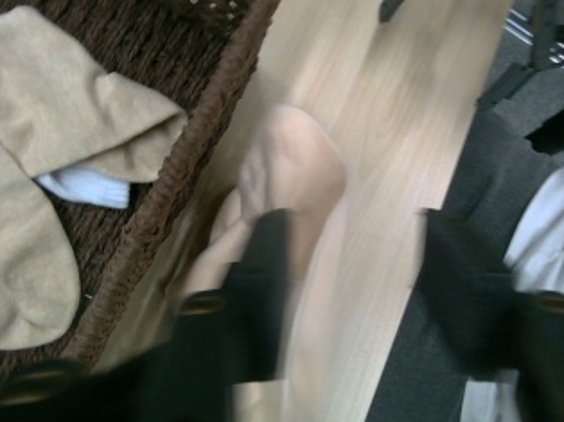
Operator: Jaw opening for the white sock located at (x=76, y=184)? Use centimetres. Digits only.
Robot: 2.0
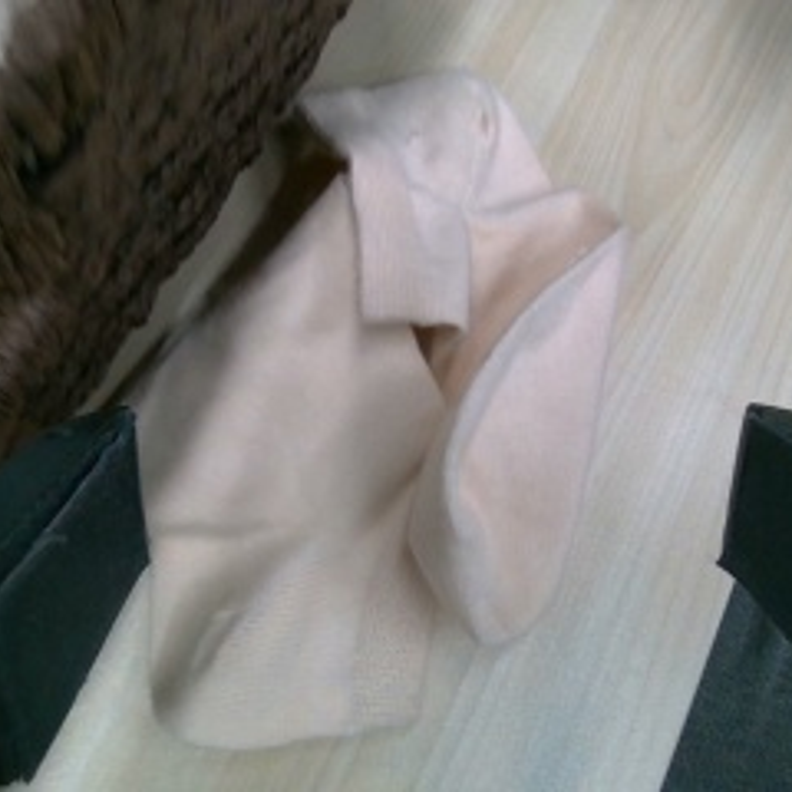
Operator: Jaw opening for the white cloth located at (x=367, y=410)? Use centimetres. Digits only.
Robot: 11.2
